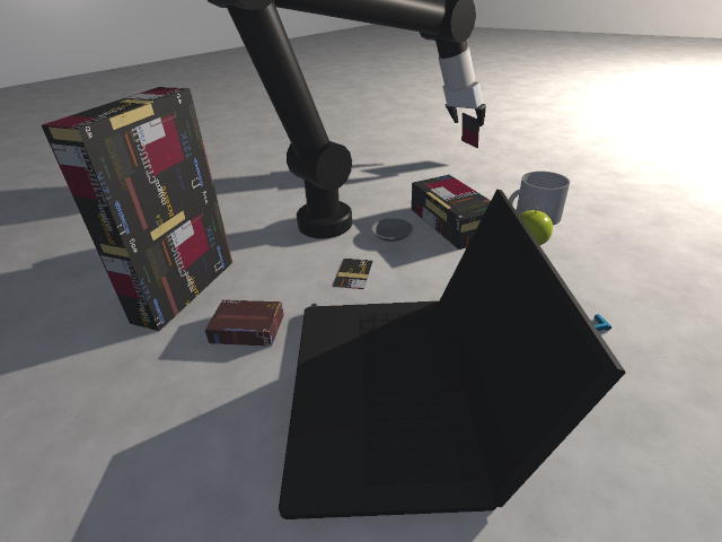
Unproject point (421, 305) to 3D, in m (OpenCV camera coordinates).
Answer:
(0.091, 0.052, 0.667)

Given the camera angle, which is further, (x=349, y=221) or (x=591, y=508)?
(x=349, y=221)

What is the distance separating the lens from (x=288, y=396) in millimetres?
549

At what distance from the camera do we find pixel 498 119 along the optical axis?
146.9 centimetres

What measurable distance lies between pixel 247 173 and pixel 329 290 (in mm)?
581

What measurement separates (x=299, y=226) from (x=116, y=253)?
0.359 m

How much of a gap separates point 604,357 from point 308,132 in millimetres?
585

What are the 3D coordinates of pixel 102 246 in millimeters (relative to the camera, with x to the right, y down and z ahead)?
(-348, -33, 593)

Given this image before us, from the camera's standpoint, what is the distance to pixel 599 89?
173.2 cm

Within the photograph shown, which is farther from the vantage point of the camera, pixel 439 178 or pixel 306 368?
pixel 439 178

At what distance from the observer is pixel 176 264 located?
67.0 cm

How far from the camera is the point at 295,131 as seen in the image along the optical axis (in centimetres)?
75.0

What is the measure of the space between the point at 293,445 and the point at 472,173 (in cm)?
83.6

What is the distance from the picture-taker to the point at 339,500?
42.8cm

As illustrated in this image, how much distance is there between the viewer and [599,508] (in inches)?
16.66

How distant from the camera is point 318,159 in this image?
2.527 feet

